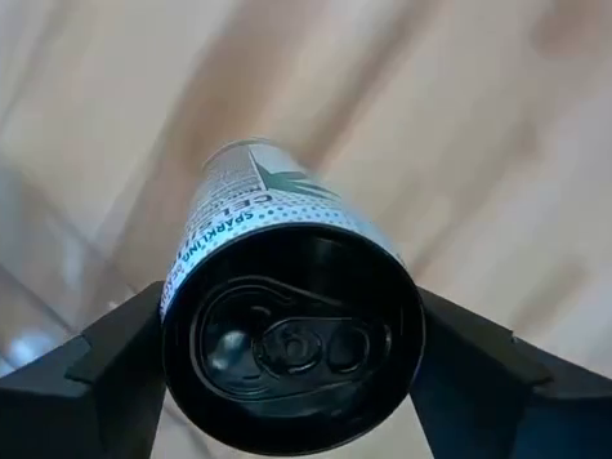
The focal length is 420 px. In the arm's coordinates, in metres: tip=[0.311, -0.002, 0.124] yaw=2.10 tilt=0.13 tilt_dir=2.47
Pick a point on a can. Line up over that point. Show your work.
Can: at (293, 311)
Spot straight below the gripper: (290, 302)
Offset right in the image ~ -0.005 m
Offset up in the image ~ 0.012 m, after correcting for the viewing angle (in raw pixels, the point is below the landing spot)
Image right, in the arm's axes = (cos(yaw), sin(yaw)) = (cos(2.10), sin(2.10)) = (-0.505, 0.863)
Image up, in the arm's axes = (-sin(yaw), cos(yaw)) = (-0.863, -0.505)
Move = offset right * image right + offset up * image up = -0.005 * (-0.505, 0.863) + 0.012 * (-0.863, -0.505) = (-0.008, -0.010) m
Goal = tip + move = (0.311, -0.002) + (-0.008, -0.010) = (0.303, -0.012) m
Distance to move = sqrt((-0.008)**2 + (-0.010)**2) = 0.013 m
Lined up already (within 0.02 m)? 0.013 < 0.02, so yes
